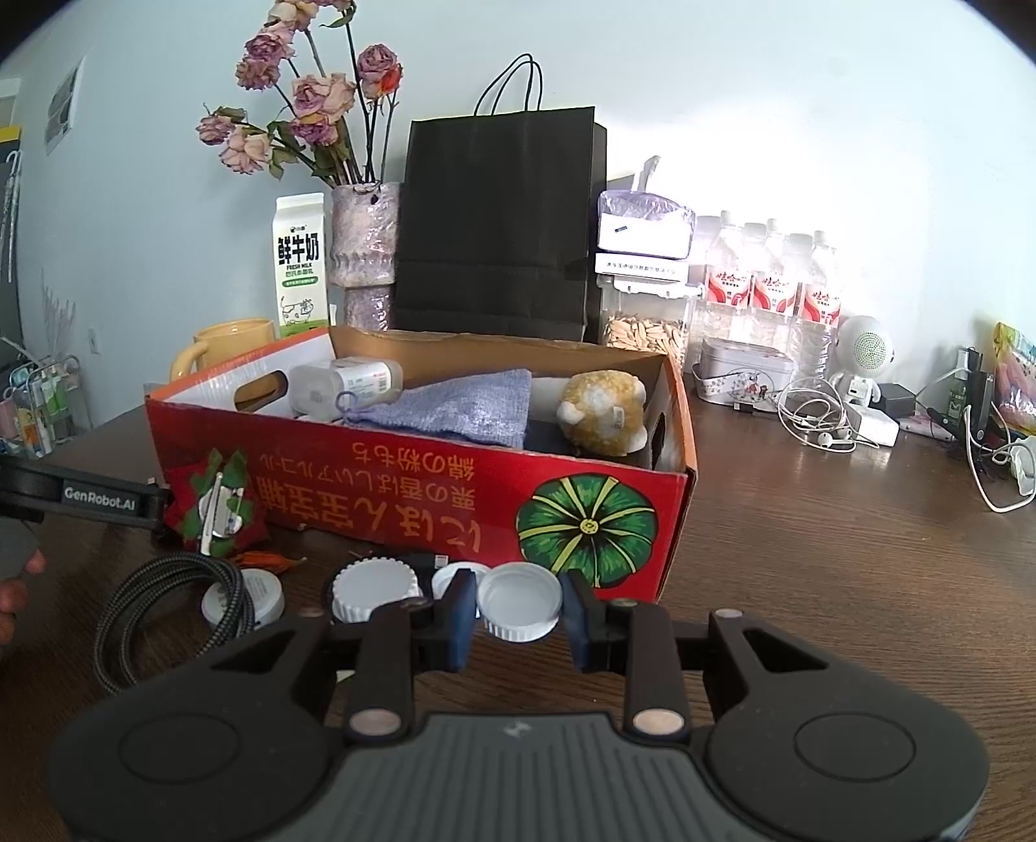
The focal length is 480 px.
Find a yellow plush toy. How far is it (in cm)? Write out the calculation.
Location: (606, 412)
Edge pixels: (555, 414), (643, 414)
Span in pixels = 643 - 555 = 88 px
Physical span ≈ 5.5 cm
Distance from the camera = focal length · physical span / span in pixels = 480 · 5.5 / 88 = 30.0 cm
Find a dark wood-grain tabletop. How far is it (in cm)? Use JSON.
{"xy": [810, 551], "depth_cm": 25.5}
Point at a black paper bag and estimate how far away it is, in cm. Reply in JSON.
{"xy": [499, 221], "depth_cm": 52.4}
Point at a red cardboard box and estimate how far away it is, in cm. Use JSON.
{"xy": [415, 493], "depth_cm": 21.3}
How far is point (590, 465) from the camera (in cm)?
18.6
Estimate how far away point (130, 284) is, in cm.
93.6
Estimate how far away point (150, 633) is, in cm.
16.7
